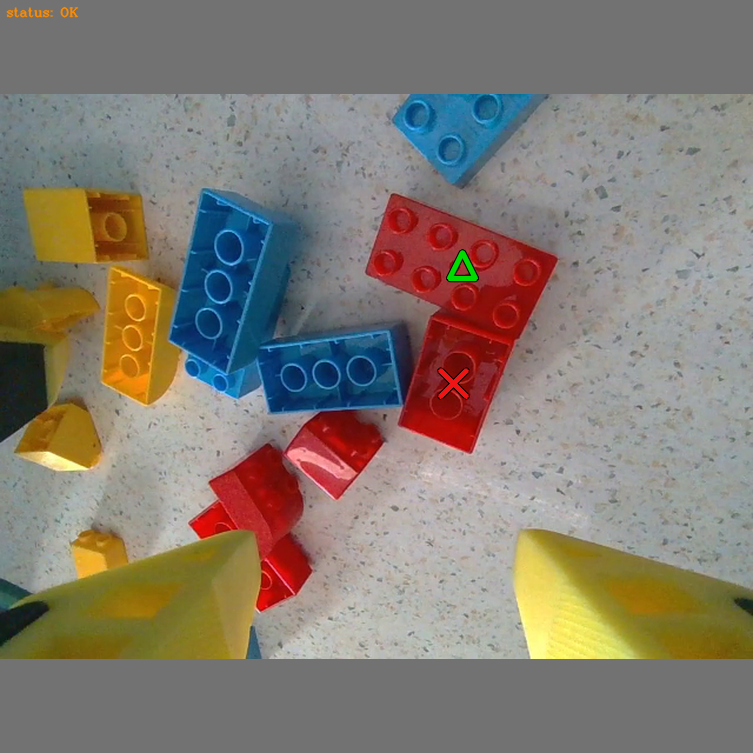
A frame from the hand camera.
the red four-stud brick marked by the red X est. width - 0.03 m
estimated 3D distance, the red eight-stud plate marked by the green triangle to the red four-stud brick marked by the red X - 0.04 m
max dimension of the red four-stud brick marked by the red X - 0.05 m
